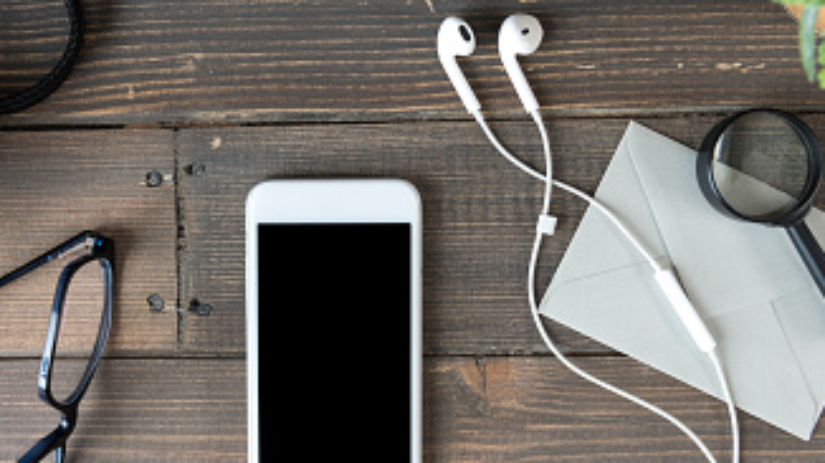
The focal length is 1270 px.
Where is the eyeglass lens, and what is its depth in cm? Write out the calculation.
Position in the image: (79, 330)
Endpoints: (62, 401), (94, 261)
Size in the image = √((94 − 62)² + (401 − 261)²) = 144 px
Actual size ≈ 5.6 cm
Distance = focal length × actual size / size in the image = 1270 × 5.6 / 144 = 49.4 cm
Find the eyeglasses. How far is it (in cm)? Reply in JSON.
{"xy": [54, 390], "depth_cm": 50.1}
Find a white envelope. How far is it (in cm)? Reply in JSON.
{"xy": [717, 282], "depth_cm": 48.4}
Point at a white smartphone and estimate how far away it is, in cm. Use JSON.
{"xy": [332, 355], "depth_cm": 49.0}
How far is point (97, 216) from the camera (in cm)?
49.5
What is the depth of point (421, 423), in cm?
49.1
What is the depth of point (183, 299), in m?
0.50
